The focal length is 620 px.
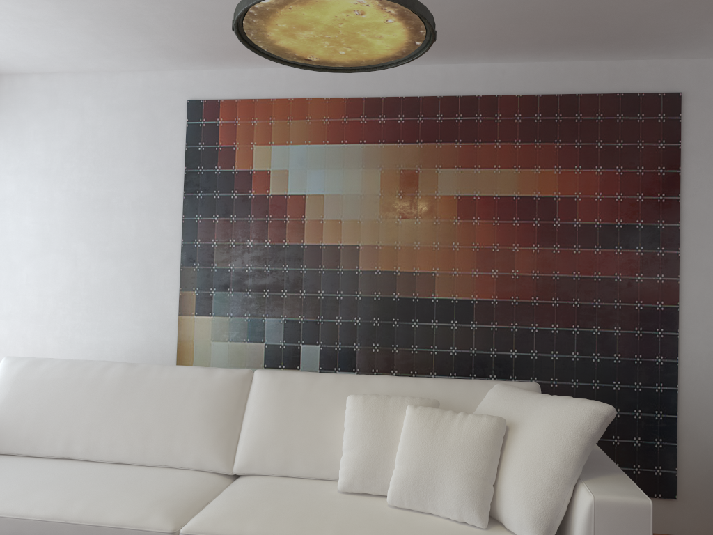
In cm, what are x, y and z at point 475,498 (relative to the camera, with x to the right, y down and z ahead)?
(41, 80, 213)

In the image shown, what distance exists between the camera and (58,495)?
91.4 inches

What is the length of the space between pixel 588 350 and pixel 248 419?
1821mm

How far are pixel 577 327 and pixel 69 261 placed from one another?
299cm

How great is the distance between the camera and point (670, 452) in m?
3.21

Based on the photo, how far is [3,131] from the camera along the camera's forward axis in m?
3.88

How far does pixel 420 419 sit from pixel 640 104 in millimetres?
2151

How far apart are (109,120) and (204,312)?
4.34 feet

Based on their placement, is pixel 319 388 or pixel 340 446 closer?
pixel 340 446

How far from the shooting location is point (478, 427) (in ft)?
7.47

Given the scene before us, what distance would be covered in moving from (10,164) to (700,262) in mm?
4069

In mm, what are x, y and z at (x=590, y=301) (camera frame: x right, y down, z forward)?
(1251, 185, 3306)

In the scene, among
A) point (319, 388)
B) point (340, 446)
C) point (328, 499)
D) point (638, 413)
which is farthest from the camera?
point (638, 413)

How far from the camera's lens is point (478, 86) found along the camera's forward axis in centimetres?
345

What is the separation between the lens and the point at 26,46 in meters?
3.41

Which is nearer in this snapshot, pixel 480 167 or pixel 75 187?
pixel 480 167

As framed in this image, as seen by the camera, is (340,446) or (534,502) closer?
(534,502)

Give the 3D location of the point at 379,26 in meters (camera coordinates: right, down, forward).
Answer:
(0.06, -0.67, 1.72)

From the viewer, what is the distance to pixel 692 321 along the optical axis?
3.24 metres

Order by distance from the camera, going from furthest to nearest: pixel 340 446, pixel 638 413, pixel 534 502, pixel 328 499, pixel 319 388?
pixel 638 413, pixel 319 388, pixel 340 446, pixel 328 499, pixel 534 502

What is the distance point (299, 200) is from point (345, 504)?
1807 mm

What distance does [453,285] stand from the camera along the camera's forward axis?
3416mm

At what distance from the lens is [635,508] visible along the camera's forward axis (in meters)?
1.90
